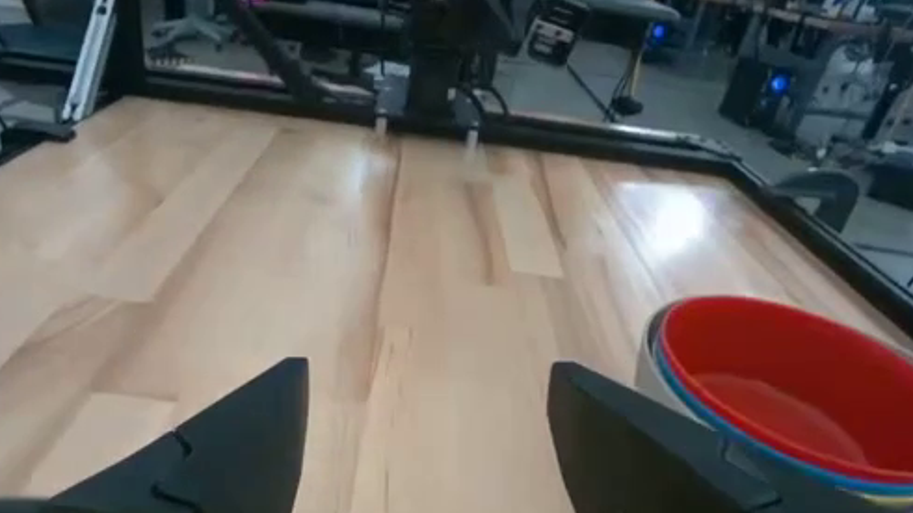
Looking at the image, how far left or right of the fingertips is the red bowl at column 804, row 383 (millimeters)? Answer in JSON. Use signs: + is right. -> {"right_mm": 205}
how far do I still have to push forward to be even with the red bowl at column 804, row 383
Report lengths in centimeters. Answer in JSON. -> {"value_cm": 17}
